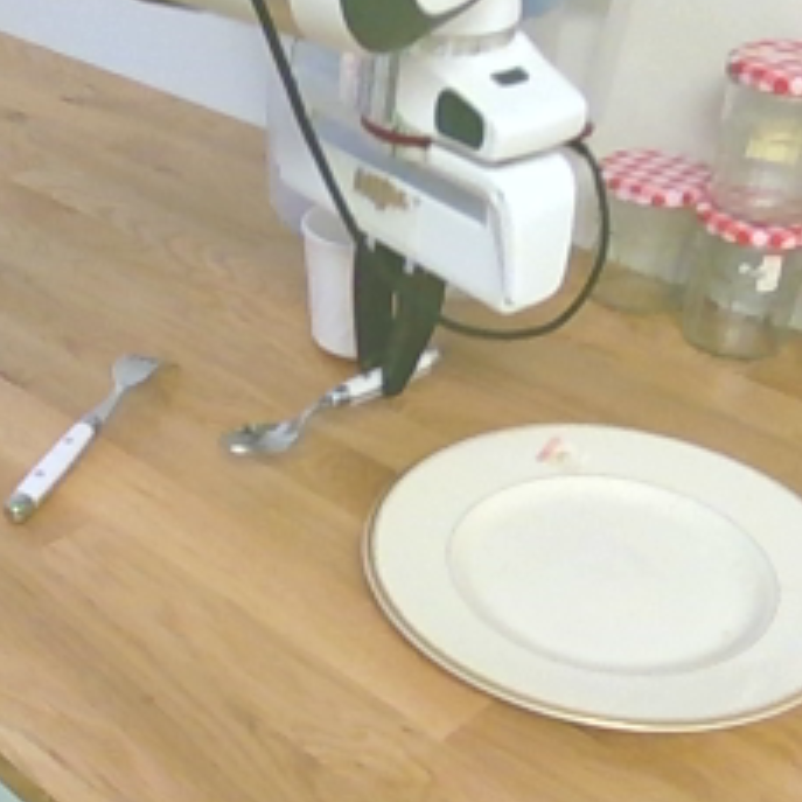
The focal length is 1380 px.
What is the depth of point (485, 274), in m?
0.70
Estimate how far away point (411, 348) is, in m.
0.79
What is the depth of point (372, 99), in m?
0.68
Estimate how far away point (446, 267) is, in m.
0.72
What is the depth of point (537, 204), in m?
0.67
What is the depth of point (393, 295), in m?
0.77
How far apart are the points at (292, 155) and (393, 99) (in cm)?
12.4
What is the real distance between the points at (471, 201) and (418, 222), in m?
0.04
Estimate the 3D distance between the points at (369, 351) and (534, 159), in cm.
17.6
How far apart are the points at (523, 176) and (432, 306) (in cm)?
12.2
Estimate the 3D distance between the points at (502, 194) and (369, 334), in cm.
15.7
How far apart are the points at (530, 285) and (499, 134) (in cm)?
8.0
